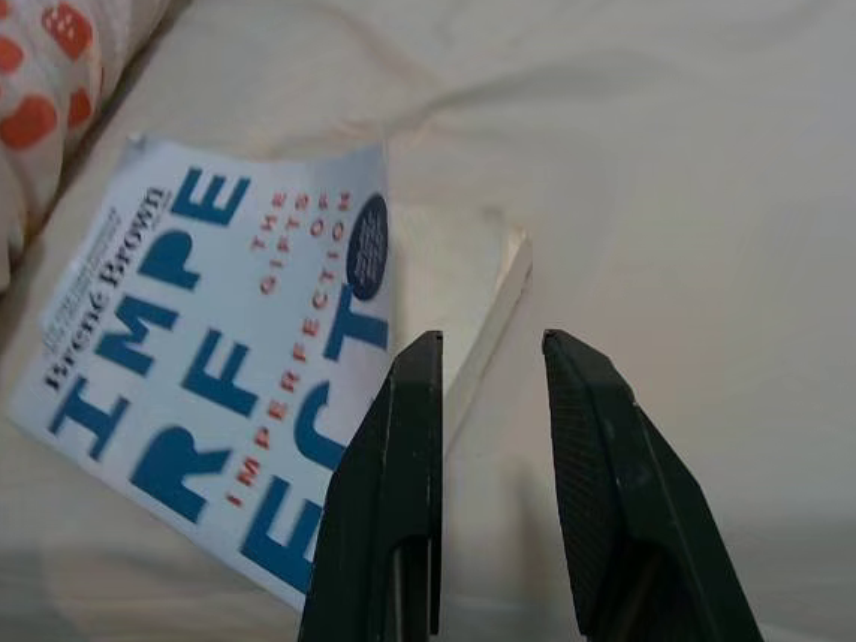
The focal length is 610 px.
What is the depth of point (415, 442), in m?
0.077
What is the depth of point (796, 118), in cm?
24.5
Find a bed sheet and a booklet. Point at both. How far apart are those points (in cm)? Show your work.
Bed sheet: pixel (681, 99), depth: about 27.4 cm
Booklet: pixel (208, 368), depth: about 22.8 cm
Gap in the image plane: about 22.9 cm
Depth gap = 27.4 - 22.8 = 4.6 cm
Total distance = sqrt(gap in the image plane^2 + depth gap^2) = sqrt(22.9^2 + 4.6^2) = 23.4 cm
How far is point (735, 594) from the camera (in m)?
0.062
